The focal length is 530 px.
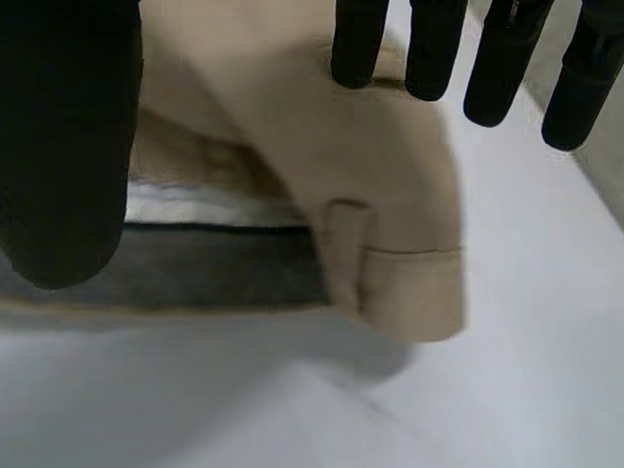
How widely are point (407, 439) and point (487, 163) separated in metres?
0.331

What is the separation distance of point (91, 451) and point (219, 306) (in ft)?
0.251

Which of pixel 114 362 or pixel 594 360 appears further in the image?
pixel 594 360

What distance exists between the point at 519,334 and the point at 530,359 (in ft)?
0.062

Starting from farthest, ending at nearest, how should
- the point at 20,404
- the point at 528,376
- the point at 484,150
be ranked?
the point at 484,150 → the point at 528,376 → the point at 20,404

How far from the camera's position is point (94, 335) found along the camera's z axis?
20.9cm

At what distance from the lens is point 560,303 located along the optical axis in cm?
42.2

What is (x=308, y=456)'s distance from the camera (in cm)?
22.5

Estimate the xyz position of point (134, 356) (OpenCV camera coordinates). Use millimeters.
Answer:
(-70, 49, 211)

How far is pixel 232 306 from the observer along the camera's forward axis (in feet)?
0.791

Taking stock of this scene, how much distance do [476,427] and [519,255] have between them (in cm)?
19.2

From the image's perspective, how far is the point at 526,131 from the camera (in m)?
0.609

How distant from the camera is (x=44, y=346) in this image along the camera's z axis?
7.77 inches

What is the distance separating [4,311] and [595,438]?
14.29 inches

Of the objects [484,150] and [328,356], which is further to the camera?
[484,150]

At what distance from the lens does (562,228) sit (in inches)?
20.42

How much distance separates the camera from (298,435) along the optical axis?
0.227 metres

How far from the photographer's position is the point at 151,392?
0.207m

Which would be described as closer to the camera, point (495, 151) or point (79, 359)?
point (79, 359)

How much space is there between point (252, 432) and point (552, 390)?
22.9 cm

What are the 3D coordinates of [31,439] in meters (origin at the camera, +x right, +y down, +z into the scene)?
(-0.094, 0.069, 0.180)

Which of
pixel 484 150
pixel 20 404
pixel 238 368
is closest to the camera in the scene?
pixel 20 404

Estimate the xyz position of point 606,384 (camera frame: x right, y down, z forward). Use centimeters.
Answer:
(23.2, 11.9, 39.4)
